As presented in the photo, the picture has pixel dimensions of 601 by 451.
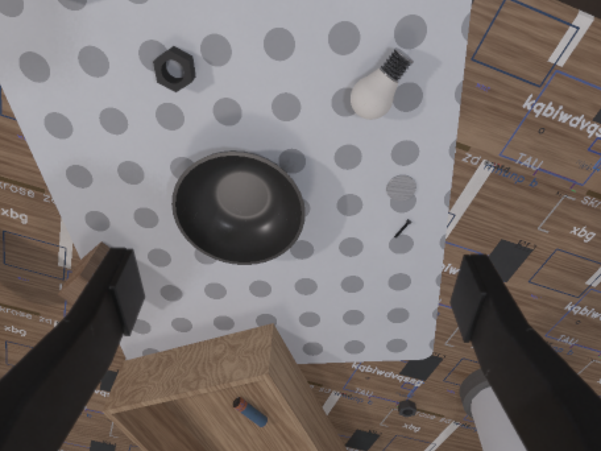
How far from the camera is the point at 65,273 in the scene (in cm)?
45.7

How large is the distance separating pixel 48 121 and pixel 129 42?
0.324 feet

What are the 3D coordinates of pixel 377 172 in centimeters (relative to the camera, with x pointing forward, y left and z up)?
(38.5, -6.4, 4.4)

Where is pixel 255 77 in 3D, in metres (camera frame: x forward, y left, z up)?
(0.344, 0.034, 0.109)

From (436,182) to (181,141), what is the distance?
0.21 m

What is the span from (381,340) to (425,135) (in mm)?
237

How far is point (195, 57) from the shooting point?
33.7cm

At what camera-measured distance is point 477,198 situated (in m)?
0.40

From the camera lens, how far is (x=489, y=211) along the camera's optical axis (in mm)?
404

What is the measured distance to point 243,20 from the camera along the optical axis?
322 millimetres

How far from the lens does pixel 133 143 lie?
37.6cm

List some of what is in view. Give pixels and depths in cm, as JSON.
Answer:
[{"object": "coin", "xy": [401, 187], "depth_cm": 39.0}, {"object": "bowl", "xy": [239, 207], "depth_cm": 40.3}, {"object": "nut", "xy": [170, 79], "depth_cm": 33.8}, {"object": "battery", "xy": [249, 412], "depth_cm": 55.2}, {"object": "bulb", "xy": [380, 87], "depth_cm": 32.0}]

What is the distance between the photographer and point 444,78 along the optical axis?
1.118ft

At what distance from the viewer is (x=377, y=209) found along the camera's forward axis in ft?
1.33
